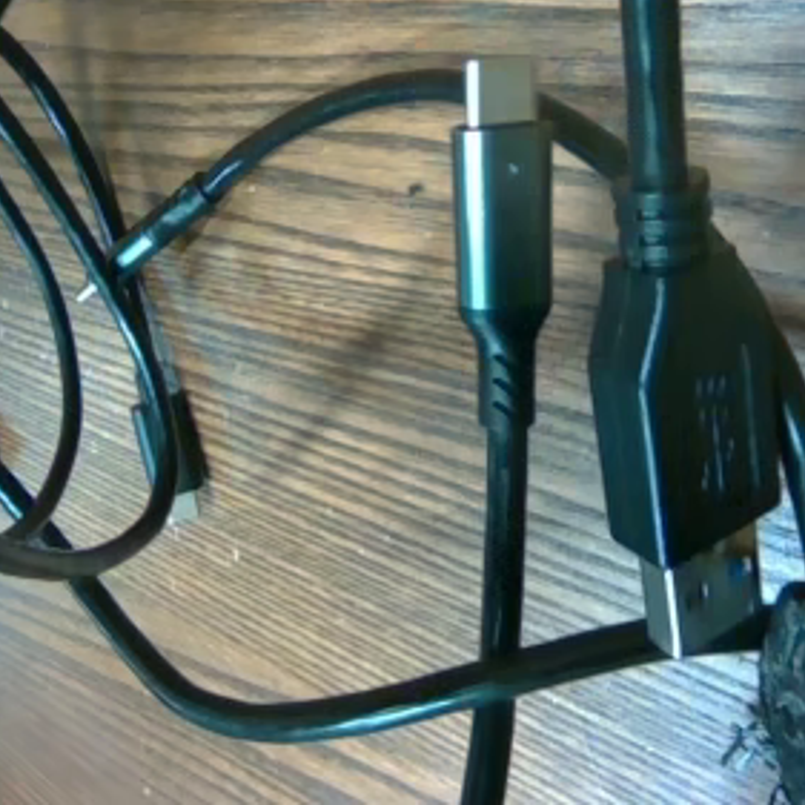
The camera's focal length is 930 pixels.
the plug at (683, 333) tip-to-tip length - 4.6 cm.
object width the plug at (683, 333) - 1.7 cm.
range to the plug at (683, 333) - 8.7 cm.
